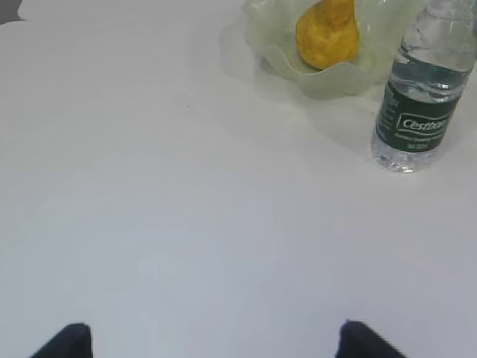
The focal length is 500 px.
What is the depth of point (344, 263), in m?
0.406
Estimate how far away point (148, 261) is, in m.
0.417
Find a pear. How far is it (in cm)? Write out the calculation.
Pixel: (326, 29)
Edges: (296, 34), (359, 34)
Span in the image = 359 - 296 = 63 px
Actual span ≈ 6.6 cm
Depth = focal length × actual span / span in the image = 500 × 6.6 / 63 = 52.4 cm
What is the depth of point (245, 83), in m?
0.565
